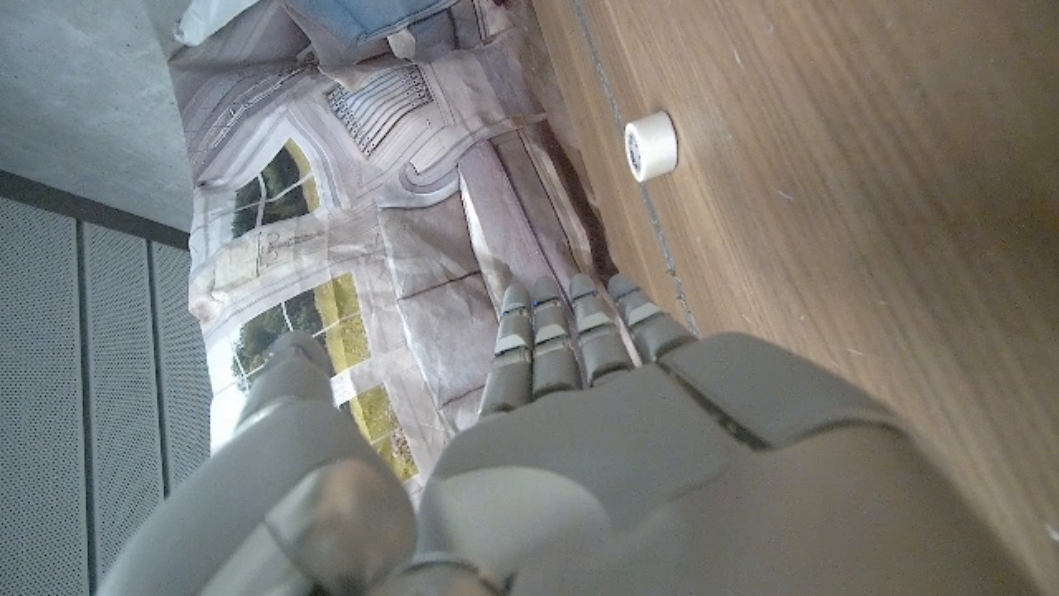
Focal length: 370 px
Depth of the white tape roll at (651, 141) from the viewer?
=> 265mm.
